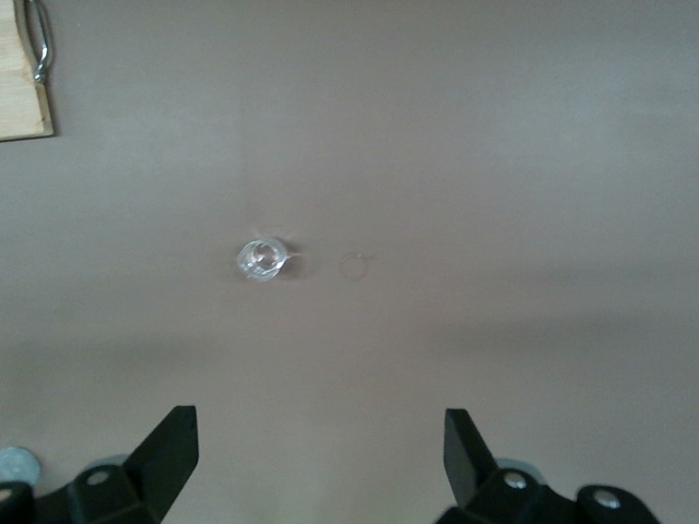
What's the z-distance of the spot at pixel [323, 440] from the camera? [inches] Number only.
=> 23.8
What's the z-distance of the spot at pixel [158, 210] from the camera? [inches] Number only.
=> 21.6
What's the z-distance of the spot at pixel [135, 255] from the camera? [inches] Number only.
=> 22.1
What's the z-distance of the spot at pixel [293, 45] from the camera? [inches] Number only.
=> 19.9
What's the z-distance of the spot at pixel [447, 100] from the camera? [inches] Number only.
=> 20.2
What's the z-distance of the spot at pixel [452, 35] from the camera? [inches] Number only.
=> 19.7
